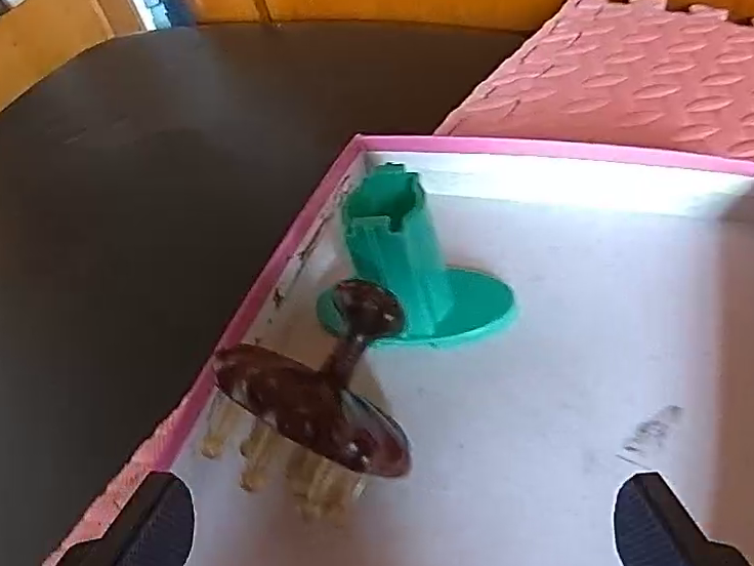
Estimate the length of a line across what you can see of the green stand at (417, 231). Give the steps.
Real size ≈ 6.7 cm
Endpoints: (397, 163), (452, 347)
Apparent size = √((452 − 397)² + (347 − 163)²) = 192 px
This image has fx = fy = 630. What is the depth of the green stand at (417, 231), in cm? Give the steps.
Distance from the camera = focal length × real size ÷ apparent size = 630 × 6.7 ÷ 192 = 22.0 cm
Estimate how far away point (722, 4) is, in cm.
36.7
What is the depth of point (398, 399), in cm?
21.8
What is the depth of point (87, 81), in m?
0.691
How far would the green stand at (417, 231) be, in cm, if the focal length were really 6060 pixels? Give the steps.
Distance from the camera = focal length × real size ÷ apparent size = 6060 × 6.7 ÷ 192 = 211.5 cm
